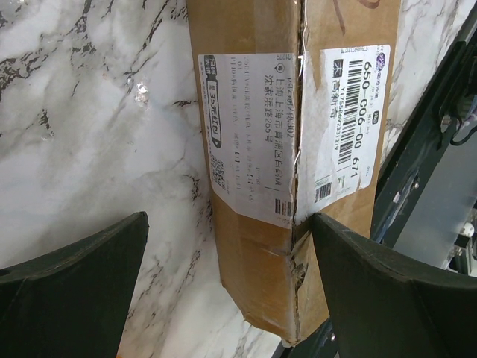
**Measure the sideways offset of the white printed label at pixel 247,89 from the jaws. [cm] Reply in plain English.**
From here, 0.9 centimeters right.

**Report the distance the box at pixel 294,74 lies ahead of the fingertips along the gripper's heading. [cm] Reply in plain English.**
1.5 centimeters ahead.

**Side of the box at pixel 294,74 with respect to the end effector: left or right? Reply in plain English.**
Right, judging by the image.

